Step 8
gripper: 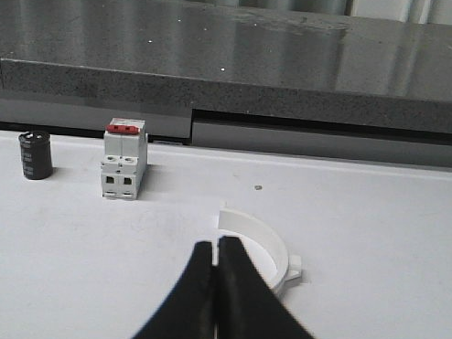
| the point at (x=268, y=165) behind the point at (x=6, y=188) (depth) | 10 cm |
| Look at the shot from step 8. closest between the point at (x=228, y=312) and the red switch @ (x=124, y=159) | The point at (x=228, y=312) |
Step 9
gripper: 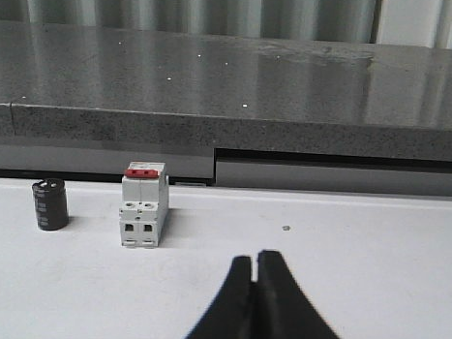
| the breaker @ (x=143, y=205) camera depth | 46 cm |
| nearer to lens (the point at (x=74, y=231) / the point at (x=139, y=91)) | The point at (x=74, y=231) |
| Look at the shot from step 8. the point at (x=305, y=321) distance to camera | 35 cm |
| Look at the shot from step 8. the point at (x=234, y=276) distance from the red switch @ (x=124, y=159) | 38 cm |
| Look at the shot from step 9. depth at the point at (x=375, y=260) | 46 cm |
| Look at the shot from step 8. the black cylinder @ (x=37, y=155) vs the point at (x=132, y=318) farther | The black cylinder @ (x=37, y=155) |
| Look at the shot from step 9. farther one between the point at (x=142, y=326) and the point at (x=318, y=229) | The point at (x=318, y=229) |
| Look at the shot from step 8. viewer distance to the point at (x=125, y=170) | 45 cm |
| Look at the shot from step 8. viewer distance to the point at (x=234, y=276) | 9 cm |
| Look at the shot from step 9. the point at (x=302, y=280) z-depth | 43 cm |
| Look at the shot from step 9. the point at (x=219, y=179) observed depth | 60 cm |
